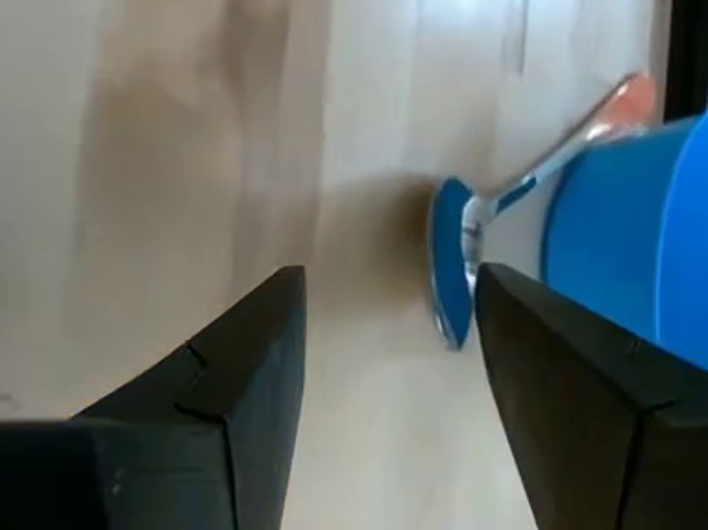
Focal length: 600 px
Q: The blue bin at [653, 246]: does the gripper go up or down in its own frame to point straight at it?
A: down
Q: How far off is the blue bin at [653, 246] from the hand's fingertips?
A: 115mm
